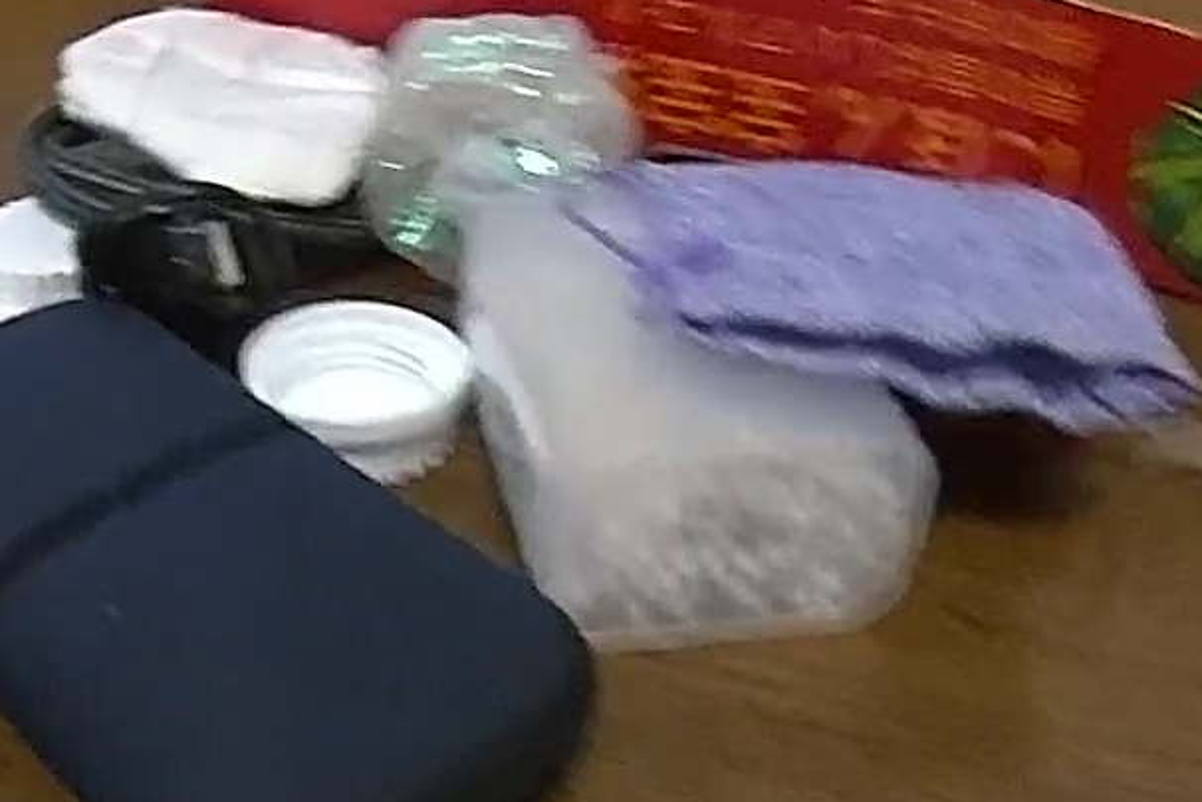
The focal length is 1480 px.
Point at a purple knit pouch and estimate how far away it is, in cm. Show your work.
Position in the image: (953, 290)
Endpoints: (595, 233), (1165, 328)
Span in pixels = sqrt((1165 - 595)**2 + (328 - 233)**2) = 578 px
Real span ~ 10.2 cm
Distance = focal length * real span / span in pixels = 1480 * 10.2 / 578 = 26.1 cm
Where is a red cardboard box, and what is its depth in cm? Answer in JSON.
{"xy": [1117, 30], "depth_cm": 32.0}
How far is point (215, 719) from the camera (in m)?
0.186
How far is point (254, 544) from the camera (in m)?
0.210
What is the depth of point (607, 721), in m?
0.226
